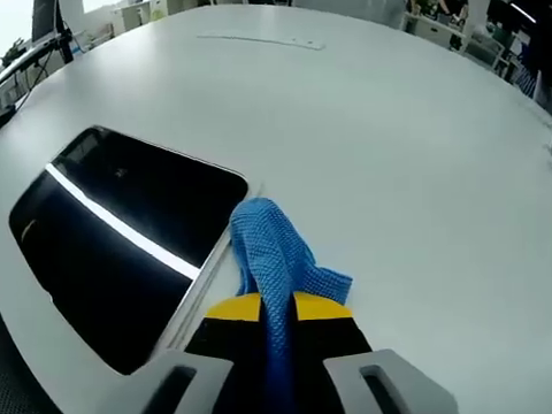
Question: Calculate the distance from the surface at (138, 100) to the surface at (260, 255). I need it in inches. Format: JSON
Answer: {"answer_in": 10.7}

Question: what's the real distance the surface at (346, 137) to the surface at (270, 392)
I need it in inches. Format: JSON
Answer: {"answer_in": 8.2}

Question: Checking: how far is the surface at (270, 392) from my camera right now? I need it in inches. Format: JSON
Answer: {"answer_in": 3.1}

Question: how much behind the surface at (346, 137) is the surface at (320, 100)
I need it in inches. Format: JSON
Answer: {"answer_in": 1.6}

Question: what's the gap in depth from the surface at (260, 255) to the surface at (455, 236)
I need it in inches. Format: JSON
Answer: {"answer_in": 1.5}

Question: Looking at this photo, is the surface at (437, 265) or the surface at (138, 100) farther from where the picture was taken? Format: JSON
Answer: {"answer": "surface at (138, 100)"}

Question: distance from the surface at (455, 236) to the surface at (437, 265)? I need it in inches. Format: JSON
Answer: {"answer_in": 1.4}

